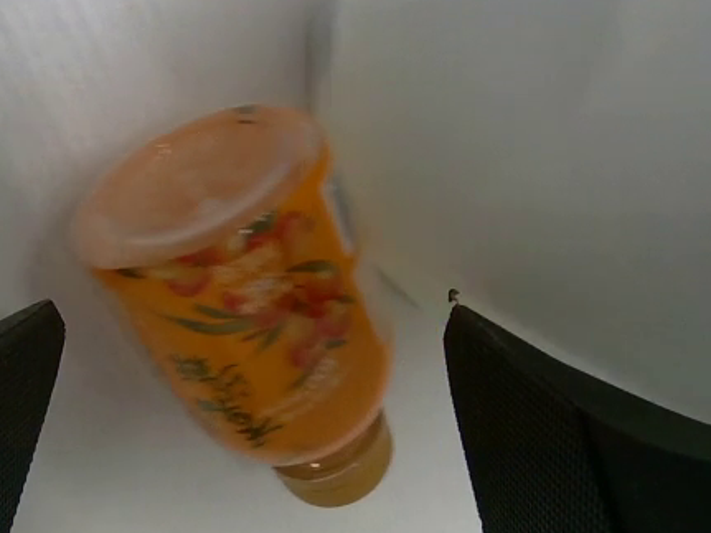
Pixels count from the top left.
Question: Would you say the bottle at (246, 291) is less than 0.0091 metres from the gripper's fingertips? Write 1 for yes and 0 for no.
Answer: 0

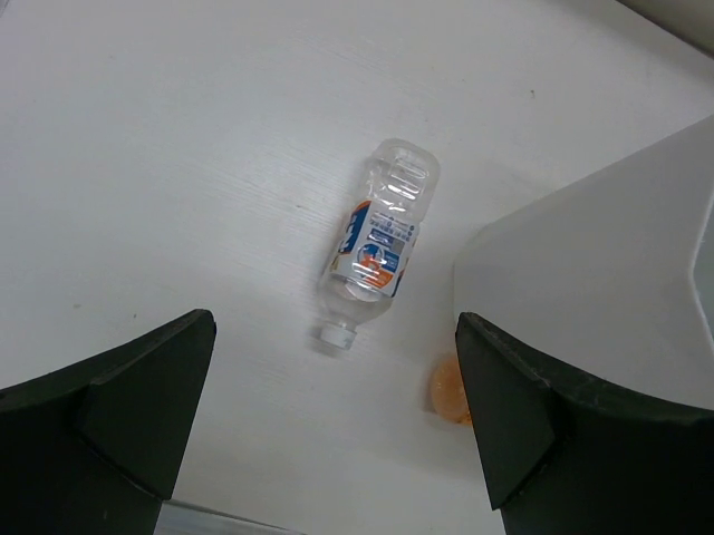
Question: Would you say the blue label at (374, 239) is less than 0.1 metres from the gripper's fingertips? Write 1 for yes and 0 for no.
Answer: 0

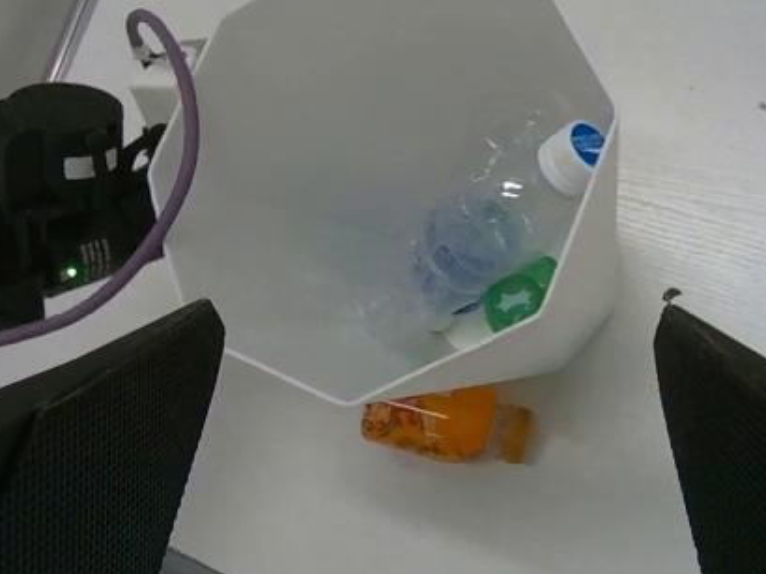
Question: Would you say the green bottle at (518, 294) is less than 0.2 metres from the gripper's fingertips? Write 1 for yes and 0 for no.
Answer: 0

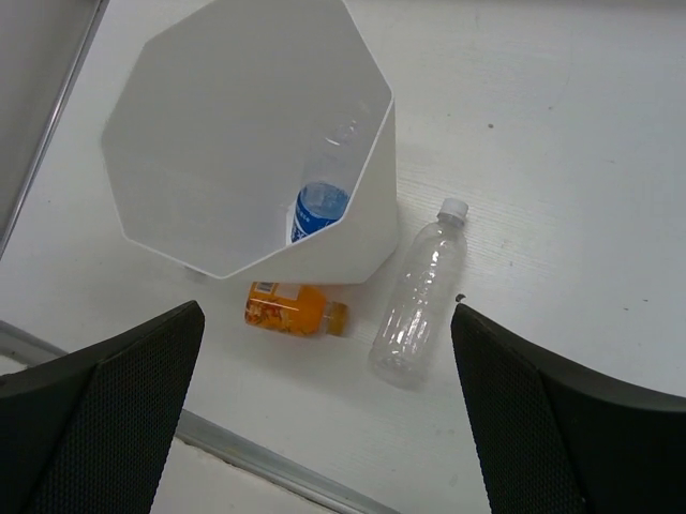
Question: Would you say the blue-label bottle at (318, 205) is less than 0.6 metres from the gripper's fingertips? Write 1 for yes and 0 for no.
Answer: 1

